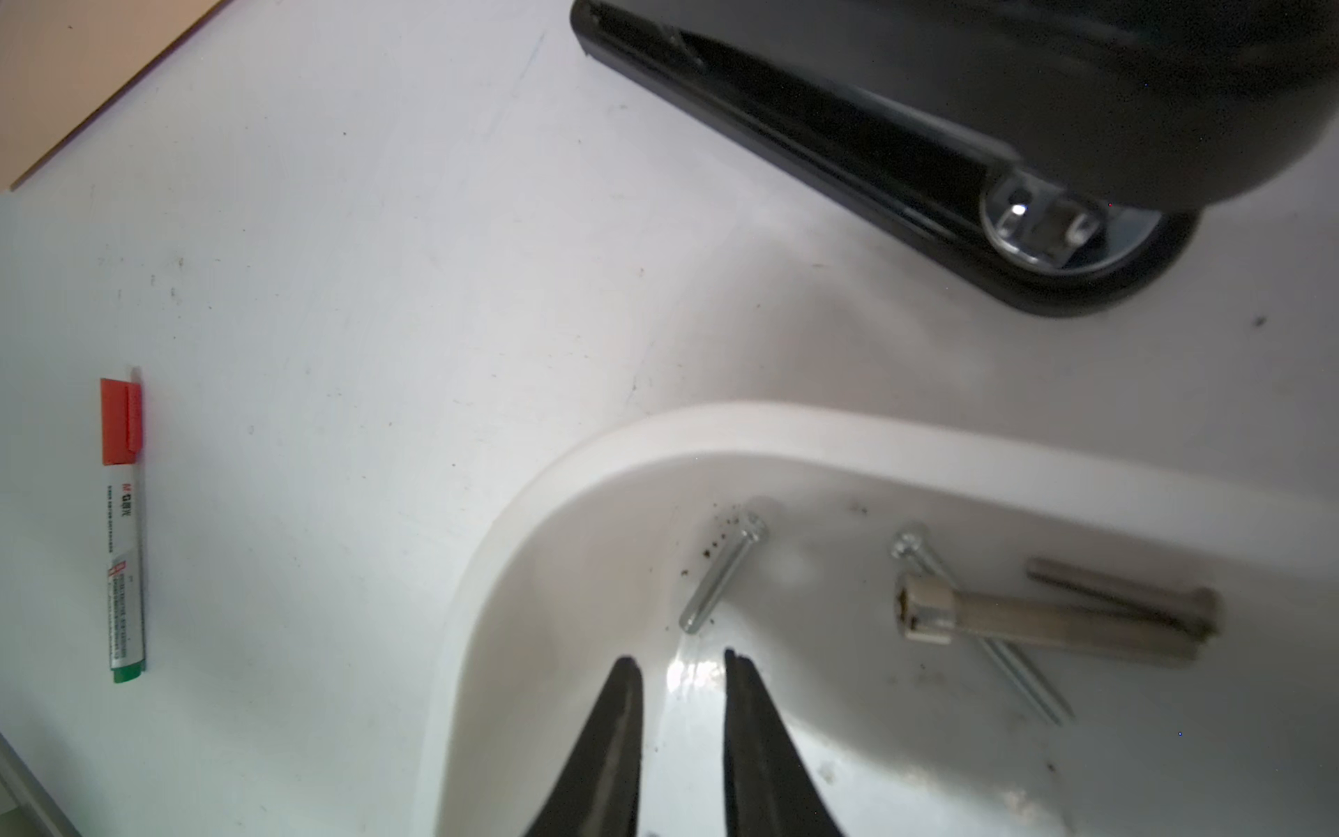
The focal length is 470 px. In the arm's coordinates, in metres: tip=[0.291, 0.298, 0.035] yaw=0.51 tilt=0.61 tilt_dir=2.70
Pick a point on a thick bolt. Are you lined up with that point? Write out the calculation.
Thick bolt: pixel (1044, 624)
Going straight down, the gripper lands at: (710, 633)
Offset right in the picture ≈ 0.068 m
Offset up in the picture ≈ 0.013 m
Picture right, in the arm's axes = (cos(yaw), sin(yaw)) = (cos(0.51), sin(0.51)) = (0.873, 0.488)
Picture up, in the arm's axes = (-sin(yaw), cos(yaw)) = (-0.488, 0.873)
Move = offset right * picture right + offset up * picture up = 0.068 * (0.873, 0.488) + 0.013 * (-0.488, 0.873) = (0.053, 0.045) m
New position = tip + move = (0.291, 0.298) + (0.053, 0.045) = (0.344, 0.343) m
Length of the move = sqrt(0.053^2 + 0.045^2) = 0.070 m
Lined up (within 0.02 m)? 0.070 >= 0.02, so no
